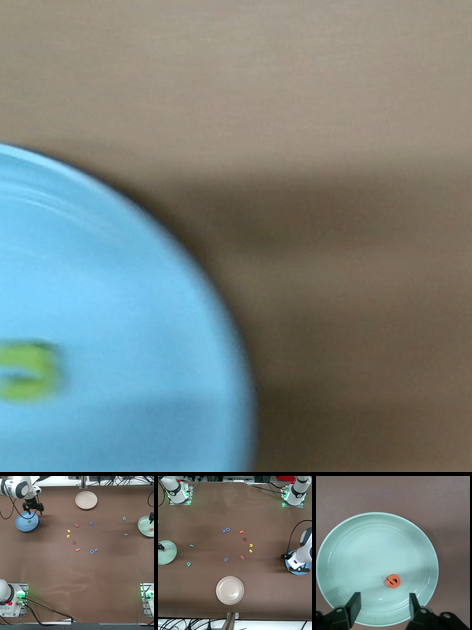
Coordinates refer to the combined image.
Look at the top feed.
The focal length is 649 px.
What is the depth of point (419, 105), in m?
0.231
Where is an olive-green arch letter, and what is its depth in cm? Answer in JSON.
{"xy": [22, 371], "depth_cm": 25.1}
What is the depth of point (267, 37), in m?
0.224
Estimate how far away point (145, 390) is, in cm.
25.5
